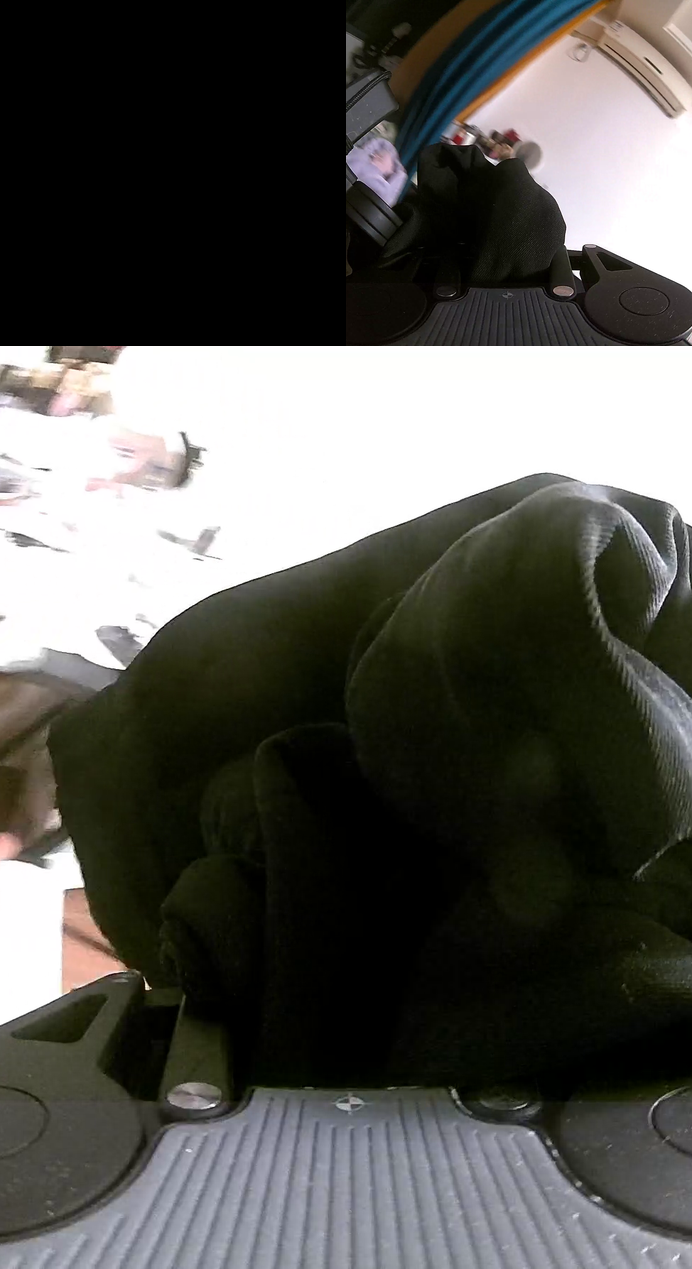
Along the viewing direction, how far away is the white air conditioner at (639, 72) in m? Roughly is fine. -> 1.05
How far into the scene is the point at (640, 125), counting from the camera in m? Roughly is fine. -> 1.13
The blue curtain at (461, 85) closer than 0.3 m to the lens? Reply YES or NO. -> NO.
How far is the point at (449, 117) from the white air conditioner at (639, 72) in m? Roughly is fine. -> 1.25
What distance separates the point at (640, 125) from the blue curtain at (461, 85) in m? Roughly is fine. -> 1.13
Between the point at (461, 123) and the point at (533, 243), what's the distance in m? Roughly is fine. -> 1.01
Find the depth of the point at (615, 52). (Unit: m) Roughly is fine. -> 1.09
depth from camera for the point at (449, 117)
(Unit: m) Roughly is fine. -> 0.67
